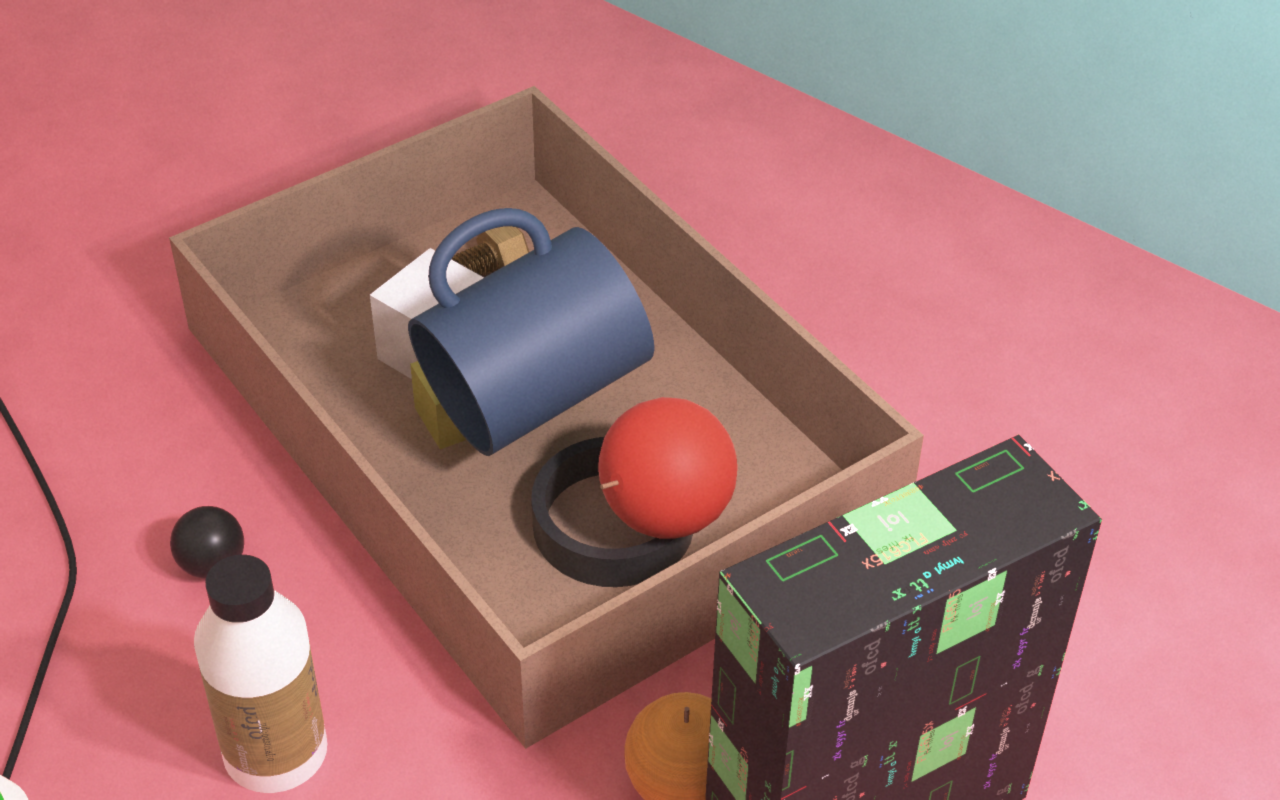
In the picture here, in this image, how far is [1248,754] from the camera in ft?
3.29

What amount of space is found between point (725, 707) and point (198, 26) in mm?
796

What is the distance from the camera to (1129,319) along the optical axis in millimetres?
1229

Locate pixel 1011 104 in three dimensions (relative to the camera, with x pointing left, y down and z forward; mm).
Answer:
(-242, -193, 1275)

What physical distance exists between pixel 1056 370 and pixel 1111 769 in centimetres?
28.8

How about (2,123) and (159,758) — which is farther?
(2,123)

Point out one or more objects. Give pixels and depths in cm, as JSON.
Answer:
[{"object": "box", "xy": [903, 641], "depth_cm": 80.6}, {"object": "bottle", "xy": [259, 678], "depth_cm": 91.5}]

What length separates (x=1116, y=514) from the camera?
3.662 feet

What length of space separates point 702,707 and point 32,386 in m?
0.48

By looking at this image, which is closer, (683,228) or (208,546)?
(208,546)

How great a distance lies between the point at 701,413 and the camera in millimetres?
1035

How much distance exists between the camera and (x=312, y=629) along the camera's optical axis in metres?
1.05

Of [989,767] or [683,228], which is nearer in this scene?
[989,767]

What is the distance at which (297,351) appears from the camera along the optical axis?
119.8 centimetres

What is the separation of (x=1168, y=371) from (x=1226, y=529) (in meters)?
0.13

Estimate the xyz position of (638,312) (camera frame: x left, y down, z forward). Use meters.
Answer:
(0.001, -0.048, 1.068)

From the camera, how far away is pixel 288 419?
3.648ft

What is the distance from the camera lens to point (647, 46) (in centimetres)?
142.6
